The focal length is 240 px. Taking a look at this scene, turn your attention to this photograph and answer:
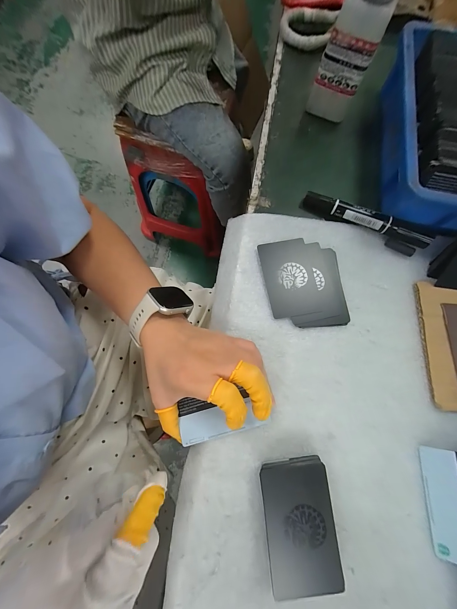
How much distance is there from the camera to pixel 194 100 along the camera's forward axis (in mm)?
477

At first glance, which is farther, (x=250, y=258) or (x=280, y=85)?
(x=280, y=85)

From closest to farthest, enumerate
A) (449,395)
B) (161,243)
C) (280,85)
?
(449,395), (280,85), (161,243)

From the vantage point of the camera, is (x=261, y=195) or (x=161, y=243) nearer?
(x=261, y=195)

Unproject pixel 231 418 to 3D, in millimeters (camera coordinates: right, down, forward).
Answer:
(2, 88, 185)

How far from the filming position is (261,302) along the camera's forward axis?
0.841 ft

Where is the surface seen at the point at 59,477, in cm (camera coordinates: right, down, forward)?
(-23.5, 24.0, 33.2)

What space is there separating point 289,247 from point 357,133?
0.187 m

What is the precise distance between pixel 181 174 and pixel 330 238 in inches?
22.48

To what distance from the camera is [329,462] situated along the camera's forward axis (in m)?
0.219

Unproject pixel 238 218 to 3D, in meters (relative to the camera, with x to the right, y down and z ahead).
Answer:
(0.012, -0.105, 0.291)

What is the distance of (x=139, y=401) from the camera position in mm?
436

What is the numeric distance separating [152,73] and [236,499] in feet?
2.263

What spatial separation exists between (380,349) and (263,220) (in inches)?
7.41

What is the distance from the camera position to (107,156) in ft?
3.883

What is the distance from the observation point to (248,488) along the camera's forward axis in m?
0.213

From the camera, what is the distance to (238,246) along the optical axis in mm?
277

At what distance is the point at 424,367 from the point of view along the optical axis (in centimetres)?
24.2

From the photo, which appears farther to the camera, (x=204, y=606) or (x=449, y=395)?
(x=449, y=395)

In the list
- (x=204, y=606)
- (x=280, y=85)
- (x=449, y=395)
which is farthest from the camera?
(x=280, y=85)

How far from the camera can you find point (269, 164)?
0.975 ft

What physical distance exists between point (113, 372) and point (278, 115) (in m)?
0.421

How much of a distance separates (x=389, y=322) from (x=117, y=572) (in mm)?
300
